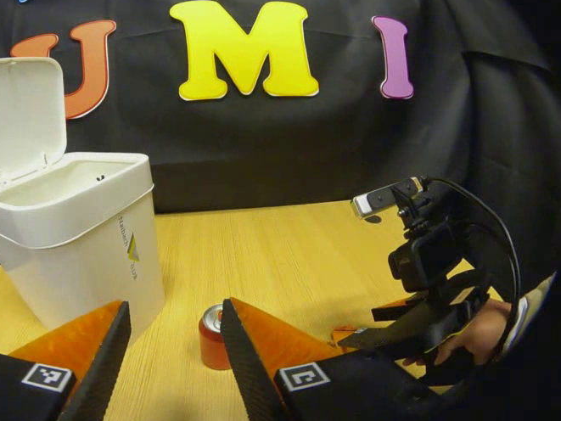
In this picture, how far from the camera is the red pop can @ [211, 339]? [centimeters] around 25.1 centimeters
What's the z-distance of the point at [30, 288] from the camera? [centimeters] around 19.9 centimeters
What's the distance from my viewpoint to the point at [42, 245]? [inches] around 6.2 inches
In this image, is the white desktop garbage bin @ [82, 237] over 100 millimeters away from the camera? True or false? true
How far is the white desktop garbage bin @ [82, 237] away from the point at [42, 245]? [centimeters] around 3.9 centimeters
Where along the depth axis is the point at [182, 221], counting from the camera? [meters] around 0.654 meters
